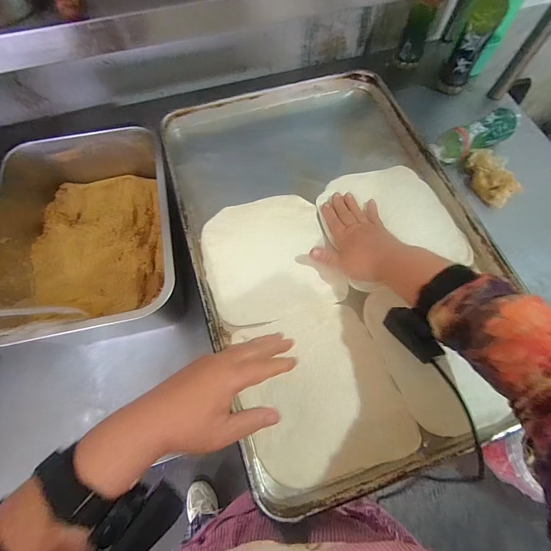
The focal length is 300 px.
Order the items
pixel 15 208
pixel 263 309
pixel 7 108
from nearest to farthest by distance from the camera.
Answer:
1. pixel 263 309
2. pixel 15 208
3. pixel 7 108

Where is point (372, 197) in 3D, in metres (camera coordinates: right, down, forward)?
(0.151, -0.121, 0.474)

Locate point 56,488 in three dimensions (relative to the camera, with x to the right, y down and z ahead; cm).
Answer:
(-16.1, 15.7, 22.4)

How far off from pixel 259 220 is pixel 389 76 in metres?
0.682

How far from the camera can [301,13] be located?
727 millimetres

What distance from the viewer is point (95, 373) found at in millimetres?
537

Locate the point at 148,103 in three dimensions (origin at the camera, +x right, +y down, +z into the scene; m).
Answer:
(-0.335, -0.451, 0.801)

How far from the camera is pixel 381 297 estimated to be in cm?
41.4

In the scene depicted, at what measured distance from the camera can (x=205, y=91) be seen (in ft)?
2.793

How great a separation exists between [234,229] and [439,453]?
37.6 centimetres

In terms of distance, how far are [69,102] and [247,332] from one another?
0.786 metres

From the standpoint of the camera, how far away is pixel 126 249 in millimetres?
541

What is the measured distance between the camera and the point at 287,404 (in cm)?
36.7

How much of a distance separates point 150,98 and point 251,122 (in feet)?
1.402

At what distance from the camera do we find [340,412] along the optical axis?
1.192ft

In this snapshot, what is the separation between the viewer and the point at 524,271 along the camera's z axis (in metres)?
0.588

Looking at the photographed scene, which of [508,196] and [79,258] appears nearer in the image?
[79,258]

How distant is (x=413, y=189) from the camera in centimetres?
48.9

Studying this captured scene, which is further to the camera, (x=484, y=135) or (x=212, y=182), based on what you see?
(x=484, y=135)

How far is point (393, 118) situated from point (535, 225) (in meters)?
0.374

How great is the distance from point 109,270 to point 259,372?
0.380 meters

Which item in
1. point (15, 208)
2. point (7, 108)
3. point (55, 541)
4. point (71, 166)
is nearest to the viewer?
point (55, 541)
